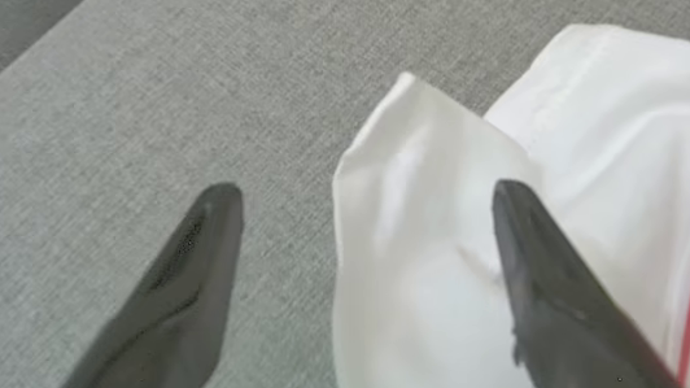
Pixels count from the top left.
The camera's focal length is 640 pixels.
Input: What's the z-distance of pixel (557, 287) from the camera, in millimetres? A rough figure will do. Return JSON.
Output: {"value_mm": 83}
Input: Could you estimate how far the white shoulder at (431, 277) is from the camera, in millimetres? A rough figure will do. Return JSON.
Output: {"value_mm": 149}
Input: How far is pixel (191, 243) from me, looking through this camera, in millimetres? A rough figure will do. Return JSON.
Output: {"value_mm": 90}
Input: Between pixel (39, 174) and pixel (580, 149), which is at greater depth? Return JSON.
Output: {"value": "pixel (39, 174)"}
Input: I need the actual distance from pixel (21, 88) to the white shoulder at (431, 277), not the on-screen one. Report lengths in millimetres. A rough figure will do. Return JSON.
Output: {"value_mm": 146}
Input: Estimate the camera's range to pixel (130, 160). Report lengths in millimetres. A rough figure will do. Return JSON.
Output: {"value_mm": 181}
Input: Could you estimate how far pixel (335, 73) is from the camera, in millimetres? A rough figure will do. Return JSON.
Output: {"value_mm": 180}
